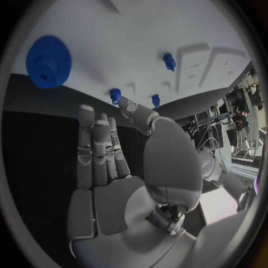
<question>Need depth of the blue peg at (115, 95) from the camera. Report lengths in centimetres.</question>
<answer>13.0cm.</answer>
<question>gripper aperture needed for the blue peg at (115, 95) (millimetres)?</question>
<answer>Around 22mm, I'd say.</answer>
